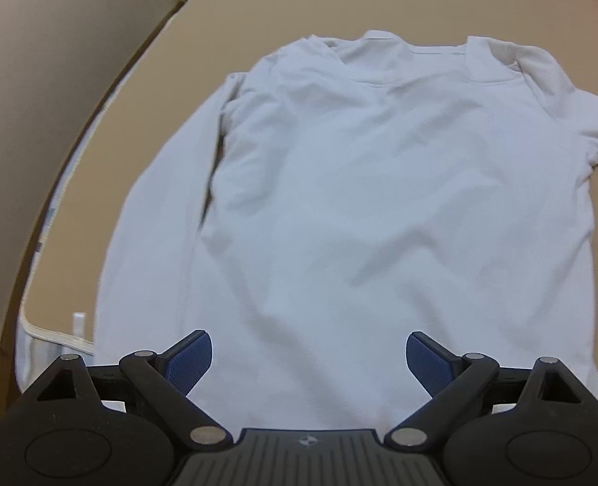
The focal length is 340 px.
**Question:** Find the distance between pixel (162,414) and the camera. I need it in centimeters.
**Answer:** About 7 cm.

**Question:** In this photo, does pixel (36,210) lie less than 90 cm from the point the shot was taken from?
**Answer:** no

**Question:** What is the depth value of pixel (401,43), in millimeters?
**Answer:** I'd estimate 430 mm.

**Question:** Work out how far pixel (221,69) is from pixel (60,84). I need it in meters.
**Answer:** Close to 1.22 m.

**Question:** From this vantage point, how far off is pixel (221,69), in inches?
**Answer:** Depth: 21 in.

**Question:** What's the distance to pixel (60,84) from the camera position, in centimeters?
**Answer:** Depth: 117 cm.

